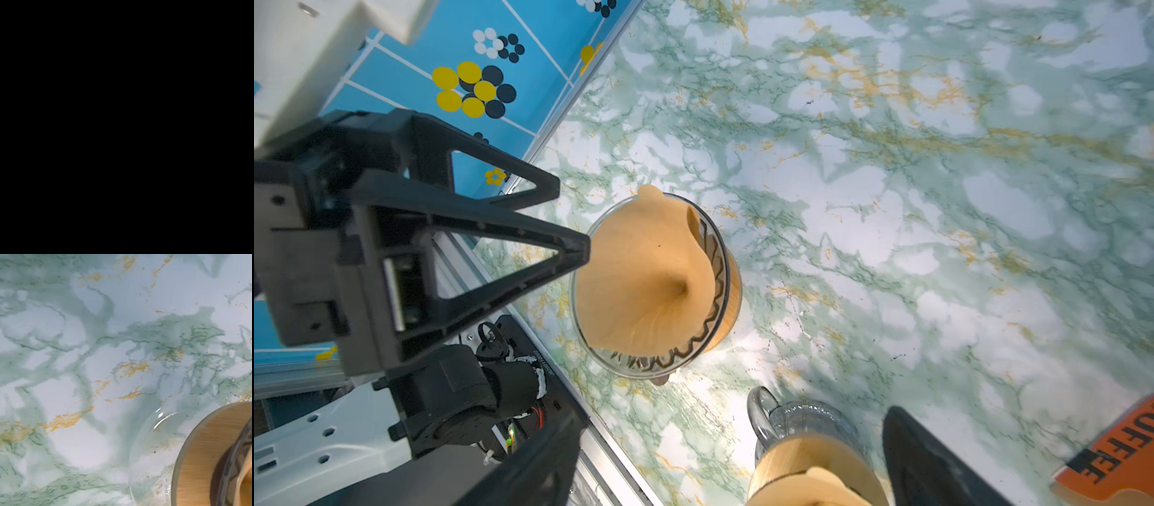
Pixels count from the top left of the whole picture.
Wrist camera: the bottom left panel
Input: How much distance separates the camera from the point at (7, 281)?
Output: 29.4 cm
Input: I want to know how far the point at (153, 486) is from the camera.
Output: 29.6 cm
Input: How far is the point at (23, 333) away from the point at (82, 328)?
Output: 4.3 cm
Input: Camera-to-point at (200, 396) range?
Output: 30.5 cm
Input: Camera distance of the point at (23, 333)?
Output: 29.2 cm
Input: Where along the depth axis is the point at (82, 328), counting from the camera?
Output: 29.7 cm
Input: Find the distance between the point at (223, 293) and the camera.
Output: 31.4 cm
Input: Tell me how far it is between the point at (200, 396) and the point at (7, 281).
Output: 18.5 cm
